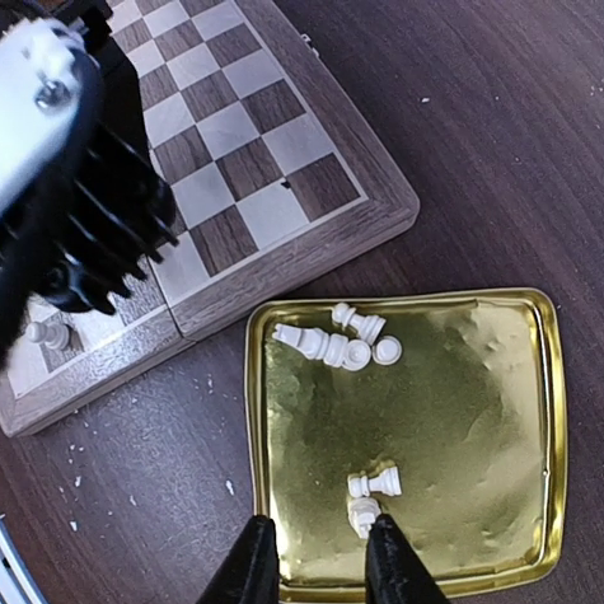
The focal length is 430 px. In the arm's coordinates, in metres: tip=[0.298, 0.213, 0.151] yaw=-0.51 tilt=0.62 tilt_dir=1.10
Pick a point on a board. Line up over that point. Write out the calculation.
Board: at (289, 187)
Where the gripper would land: (328, 452)
Error right in the picture ≈ -0.017 m
Error up in the picture ≈ 0.141 m
Picture right, in the arm's axes = (cos(yaw), sin(yaw)) = (cos(-0.51), sin(-0.51)) = (0.873, -0.488)
Picture up, in the arm's axes = (-sin(yaw), cos(yaw)) = (0.488, 0.873)
Move = error right * picture right + error up * picture up = -0.017 * (0.873, -0.488) + 0.141 * (0.488, 0.873) = (0.054, 0.131) m
Target = tip + move = (0.298, 0.213) + (0.054, 0.131) = (0.352, 0.344) m
Length of the move = sqrt(0.054^2 + 0.131^2) = 0.142 m
Lined up already (within 0.02 m)? 0.142 >= 0.02, so no
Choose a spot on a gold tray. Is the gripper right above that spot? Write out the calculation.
Gold tray: at (467, 413)
Where the gripper would land: (328, 452)
Error right in the picture ≈ 0.079 m
Error up in the picture ≈ 0.018 m
Picture right, in the arm's axes = (cos(yaw), sin(yaw)) = (cos(-0.51), sin(-0.51)) = (0.873, -0.488)
Picture up, in the arm's axes = (-sin(yaw), cos(yaw)) = (0.488, 0.873)
Move = error right * picture right + error up * picture up = 0.079 * (0.873, -0.488) + 0.018 * (0.488, 0.873) = (0.078, -0.023) m
Target = tip + move = (0.298, 0.213) + (0.078, -0.023) = (0.376, 0.190) m
Length of the move = sqrt(0.078^2 + (-0.023)^2) = 0.081 m
Lined up (within 0.02 m)? 0.081 >= 0.02, so no
